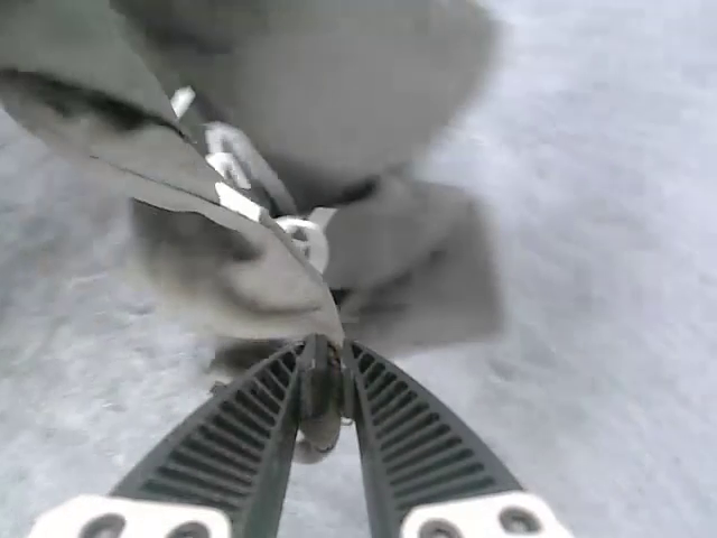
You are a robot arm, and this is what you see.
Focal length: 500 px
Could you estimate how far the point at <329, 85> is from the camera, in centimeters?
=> It's 25.0 cm away.
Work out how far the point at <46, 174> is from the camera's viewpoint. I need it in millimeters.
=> Roughly 248 mm.
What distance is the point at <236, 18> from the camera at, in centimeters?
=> The depth is 23.8 cm.
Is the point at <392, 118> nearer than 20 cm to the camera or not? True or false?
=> false
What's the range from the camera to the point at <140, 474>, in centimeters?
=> About 8.1 cm.
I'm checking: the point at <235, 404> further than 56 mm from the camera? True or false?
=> true
